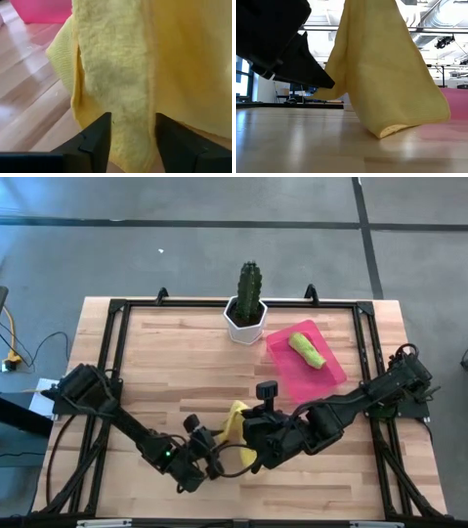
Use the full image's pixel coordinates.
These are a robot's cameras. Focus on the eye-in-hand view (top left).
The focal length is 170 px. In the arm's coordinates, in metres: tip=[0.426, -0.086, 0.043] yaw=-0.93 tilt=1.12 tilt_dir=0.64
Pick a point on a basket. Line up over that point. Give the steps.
Basket: pixel (40, 10)
Going straight down, the gripper lands at: (136, 121)
Gap right in the image ≈ -0.163 m
Gap up in the image ≈ 0.273 m
Image right, in the arm's axes = (cos(yaw), sin(yaw)) = (cos(-0.93), sin(-0.93)) = (0.598, -0.802)
Image up, in the arm's axes = (-sin(yaw), cos(yaw)) = (0.802, 0.598)
Move = gap right · image right + gap up · image up = -0.163 · (0.598, -0.802) + 0.273 · (0.802, 0.598) = (0.121, 0.294) m
New position = tip + move = (0.426, -0.086) + (0.121, 0.294) = (0.547, 0.208) m
Distance to move = √(0.121² + 0.294²) = 0.318 m
Lined up already (within 0.02 m)? 0.318 ≥ 0.02, so no
